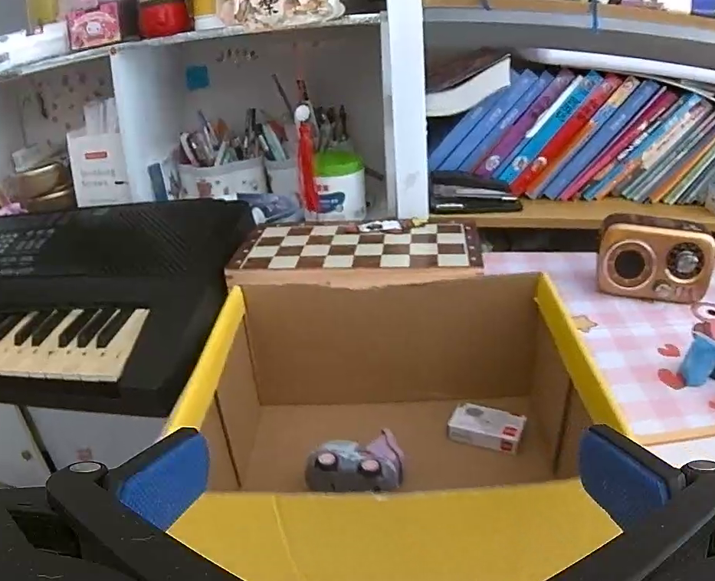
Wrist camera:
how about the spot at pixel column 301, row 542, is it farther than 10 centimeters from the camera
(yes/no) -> yes
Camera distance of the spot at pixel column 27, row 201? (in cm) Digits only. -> 87.8
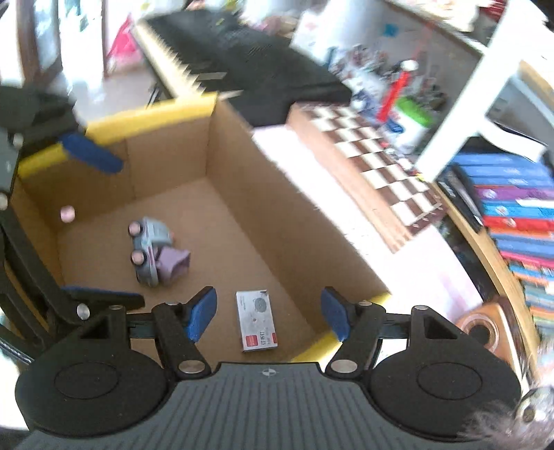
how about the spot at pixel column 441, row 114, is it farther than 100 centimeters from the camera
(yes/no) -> no
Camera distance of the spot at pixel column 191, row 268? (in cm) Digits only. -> 24.3
